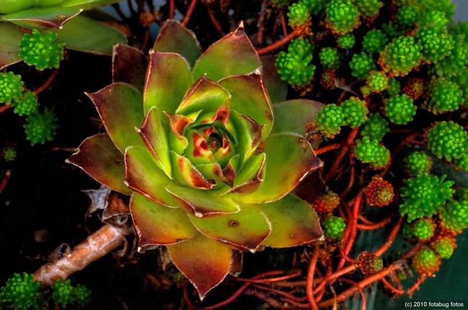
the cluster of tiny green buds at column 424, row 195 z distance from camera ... 25.6 centimetres
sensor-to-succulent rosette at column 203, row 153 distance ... 24.2 centimetres
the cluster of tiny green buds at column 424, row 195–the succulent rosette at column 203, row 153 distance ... 7.6 centimetres
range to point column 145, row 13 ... 28.4 centimetres
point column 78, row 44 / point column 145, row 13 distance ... 3.4 centimetres
